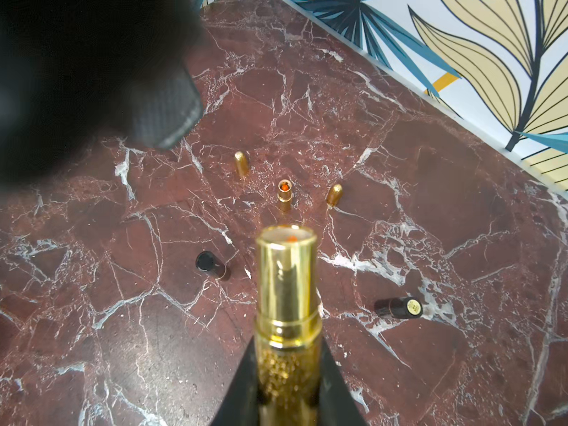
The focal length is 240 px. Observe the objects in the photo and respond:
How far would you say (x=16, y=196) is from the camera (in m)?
0.354

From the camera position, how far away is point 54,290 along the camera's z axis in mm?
307

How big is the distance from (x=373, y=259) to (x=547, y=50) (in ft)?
1.102

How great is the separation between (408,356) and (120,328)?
34.5cm

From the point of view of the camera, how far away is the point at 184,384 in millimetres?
272

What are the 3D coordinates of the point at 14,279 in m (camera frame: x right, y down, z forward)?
(-0.350, 0.081, 0.312)

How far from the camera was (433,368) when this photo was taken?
0.277 metres

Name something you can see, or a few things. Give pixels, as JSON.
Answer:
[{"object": "gold lipstick", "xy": [288, 287]}]

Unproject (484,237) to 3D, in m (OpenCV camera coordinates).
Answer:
(0.279, 0.032, 0.332)

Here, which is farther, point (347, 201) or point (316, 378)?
point (347, 201)

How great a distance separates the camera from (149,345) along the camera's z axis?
0.935ft

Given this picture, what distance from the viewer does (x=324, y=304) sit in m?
0.302

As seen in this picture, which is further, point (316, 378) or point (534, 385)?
point (534, 385)

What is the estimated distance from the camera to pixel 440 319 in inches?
11.62

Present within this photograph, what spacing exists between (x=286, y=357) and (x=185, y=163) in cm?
36.3

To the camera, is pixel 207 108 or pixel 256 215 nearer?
pixel 256 215

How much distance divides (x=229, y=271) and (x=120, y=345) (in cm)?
14.5

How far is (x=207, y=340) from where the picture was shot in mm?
287
